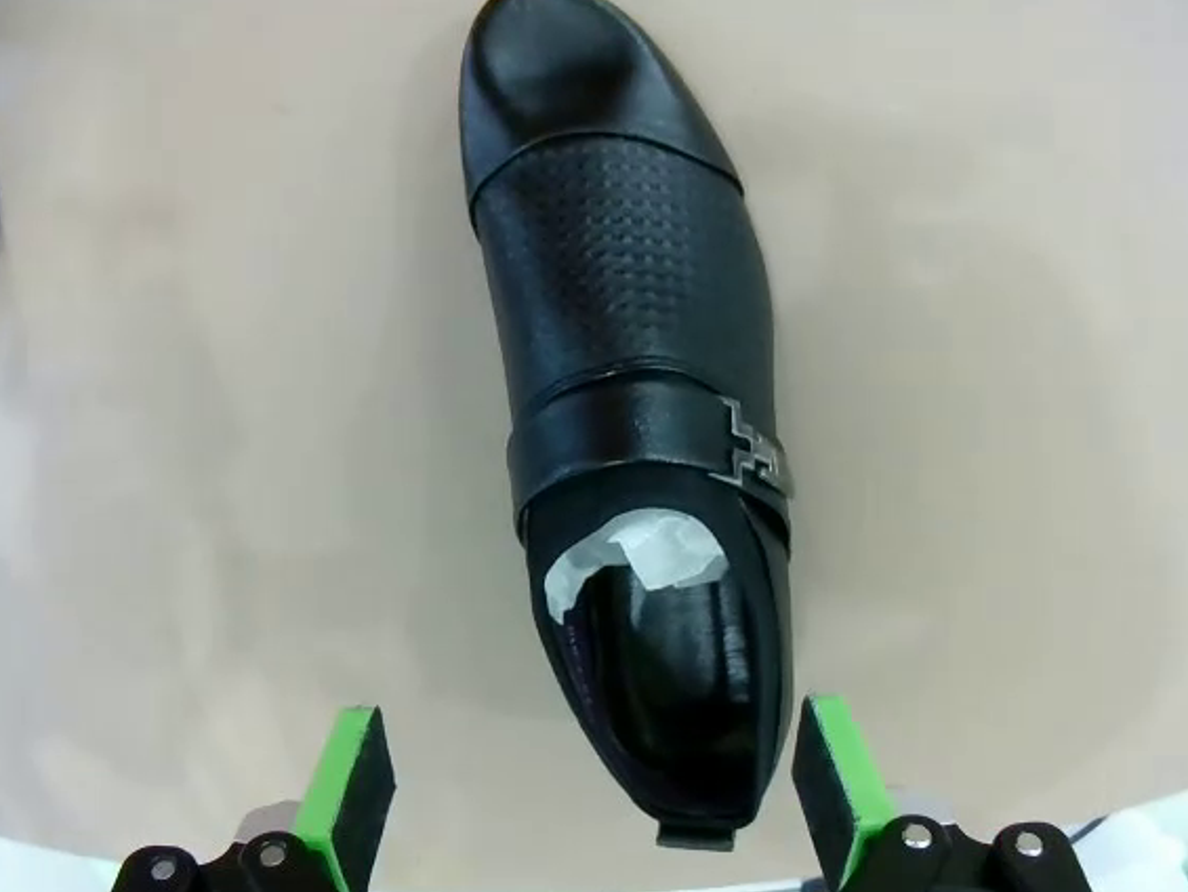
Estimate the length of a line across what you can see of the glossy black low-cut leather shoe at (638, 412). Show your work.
True span ~ 7.3 cm
Edge pixels: (513, 431), (771, 392)
Apparent span = sqrt((771 - 513)**2 + (431 - 392)**2) = 261 px
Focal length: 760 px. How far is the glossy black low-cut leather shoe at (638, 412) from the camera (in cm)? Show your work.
Distance from the camera = focal length * true span / apparent span = 760 * 7.3 / 261 = 21.3 cm
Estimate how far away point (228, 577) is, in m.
0.327
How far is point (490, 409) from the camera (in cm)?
28.0
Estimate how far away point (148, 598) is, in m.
0.341
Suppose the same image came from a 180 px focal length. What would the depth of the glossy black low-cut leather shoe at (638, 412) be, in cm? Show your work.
Distance from the camera = focal length * true span / apparent span = 180 * 7.3 / 261 = 5.0 cm
